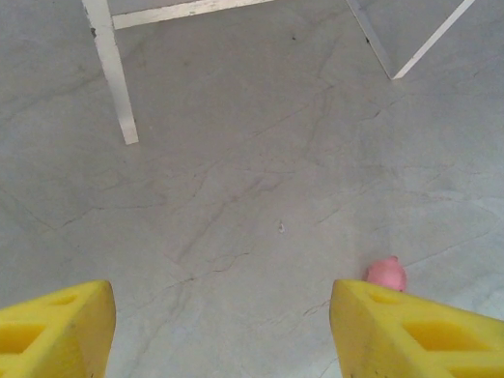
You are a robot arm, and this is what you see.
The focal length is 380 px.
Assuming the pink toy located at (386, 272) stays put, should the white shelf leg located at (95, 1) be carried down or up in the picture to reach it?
Down.

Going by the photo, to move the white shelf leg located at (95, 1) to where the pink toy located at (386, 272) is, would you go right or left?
Right.

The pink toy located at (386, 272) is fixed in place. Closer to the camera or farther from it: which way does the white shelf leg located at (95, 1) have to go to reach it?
Farther.

